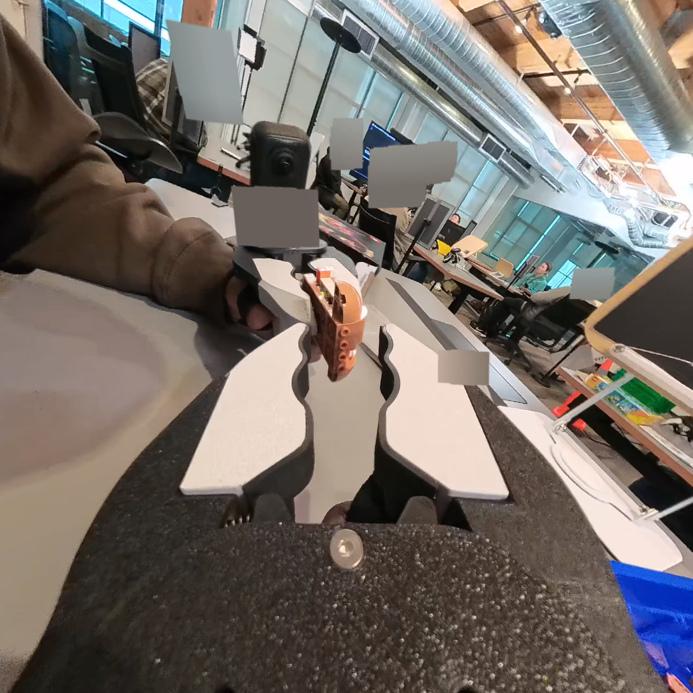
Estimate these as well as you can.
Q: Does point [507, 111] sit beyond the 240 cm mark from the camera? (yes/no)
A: yes
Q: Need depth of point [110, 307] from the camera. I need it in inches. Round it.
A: 10
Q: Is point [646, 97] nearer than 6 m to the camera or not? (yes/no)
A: yes
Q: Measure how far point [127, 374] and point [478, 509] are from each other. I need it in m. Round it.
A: 0.25
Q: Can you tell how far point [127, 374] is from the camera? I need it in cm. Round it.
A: 22
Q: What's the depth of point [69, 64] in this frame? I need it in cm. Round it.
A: 308
